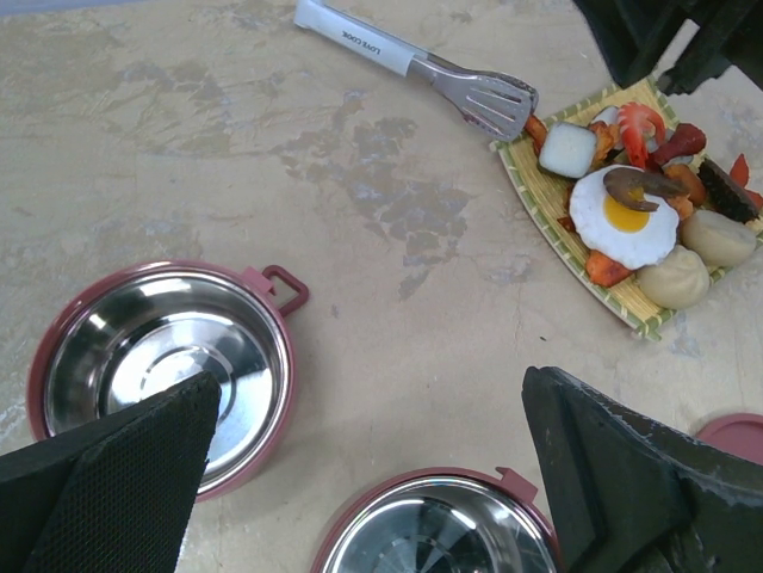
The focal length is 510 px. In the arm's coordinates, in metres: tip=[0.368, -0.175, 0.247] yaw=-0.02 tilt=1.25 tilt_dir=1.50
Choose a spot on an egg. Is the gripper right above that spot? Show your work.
Egg: pixel (633, 235)
Spot straight below the gripper: (338, 455)
Offset right in the image ≈ 0.225 m
Offset up in the image ≈ 0.171 m
Image right, in the arm's axes = (cos(yaw), sin(yaw)) = (cos(-0.02), sin(-0.02)) = (1.000, -0.020)
Image up, in the arm's axes = (-sin(yaw), cos(yaw)) = (0.020, 1.000)
Move = offset right × image right + offset up × image up = 0.225 × (1.000, -0.020) + 0.171 × (0.020, 1.000) = (0.228, 0.167) m
New position = tip + move = (0.368, -0.175) + (0.228, 0.167) = (0.596, -0.008) m
Distance to move = √(0.228² + 0.167²) = 0.283 m
Lined up (within 0.02 m)? 0.283 ≥ 0.02, so no
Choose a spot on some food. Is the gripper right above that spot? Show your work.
Food: pixel (676, 279)
Spot straight below the gripper: (338, 455)
Offset right in the image ≈ 0.260 m
Offset up in the image ≈ 0.136 m
Image right, in the arm's axes = (cos(yaw), sin(yaw)) = (cos(-0.02), sin(-0.02)) = (1.000, -0.020)
Image up, in the arm's axes = (-sin(yaw), cos(yaw)) = (0.020, 1.000)
Move = offset right × image right + offset up × image up = 0.260 × (1.000, -0.020) + 0.136 × (0.020, 1.000) = (0.263, 0.131) m
New position = tip + move = (0.368, -0.175) + (0.263, 0.131) = (0.631, -0.044) m
Distance to move = √(0.263² + 0.131²) = 0.294 m
Lined up (within 0.02 m)? 0.294 ≥ 0.02, so no
